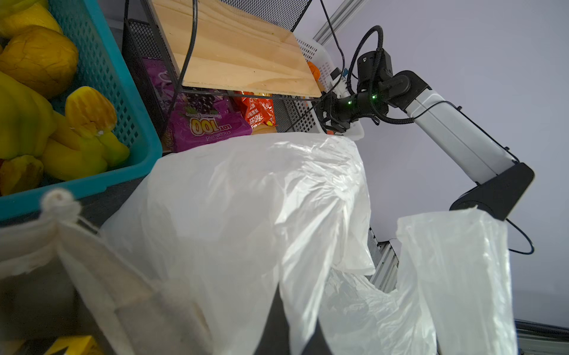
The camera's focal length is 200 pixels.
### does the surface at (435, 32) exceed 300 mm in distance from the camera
Yes

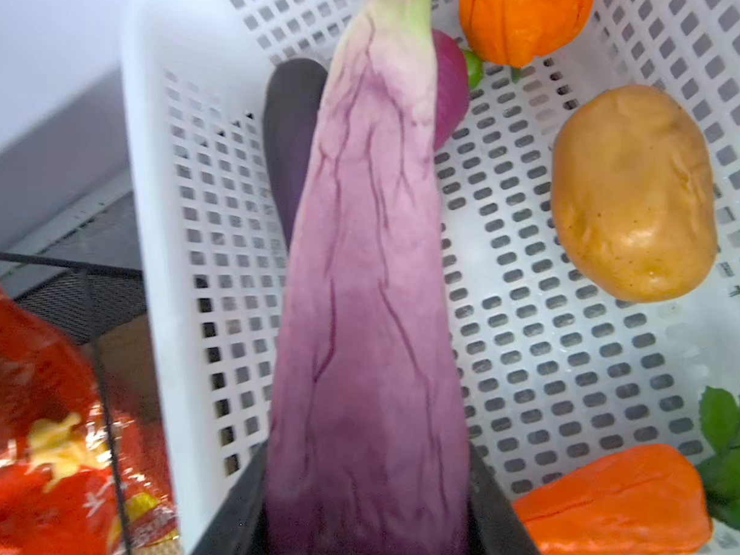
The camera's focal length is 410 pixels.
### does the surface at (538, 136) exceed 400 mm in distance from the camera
No

